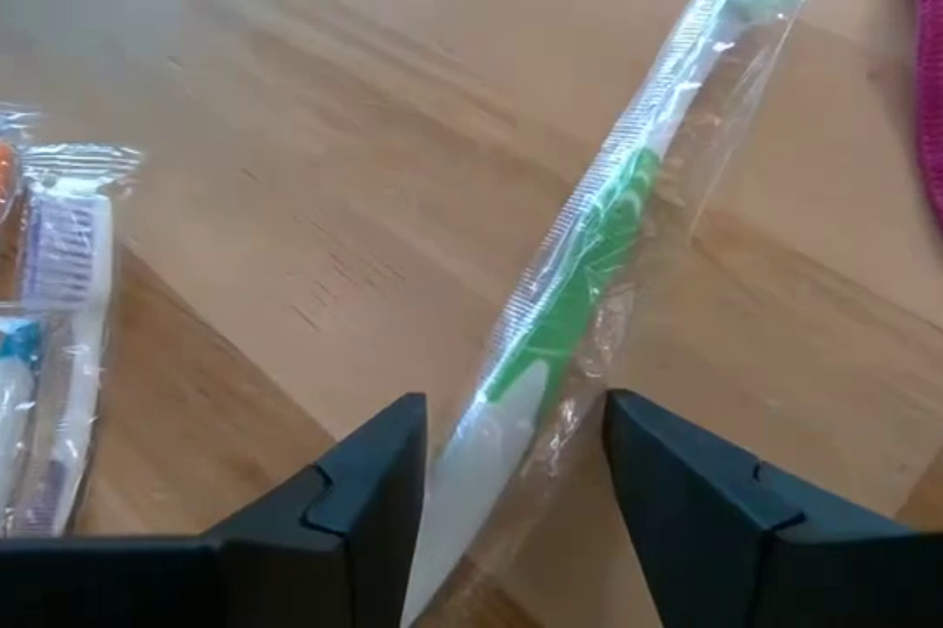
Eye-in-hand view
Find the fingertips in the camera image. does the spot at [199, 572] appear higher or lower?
In the camera image, the spot at [199, 572] appears lower than the fingertips.
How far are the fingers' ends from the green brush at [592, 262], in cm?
Looks like 3.3 cm.
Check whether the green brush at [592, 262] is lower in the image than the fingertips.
No.
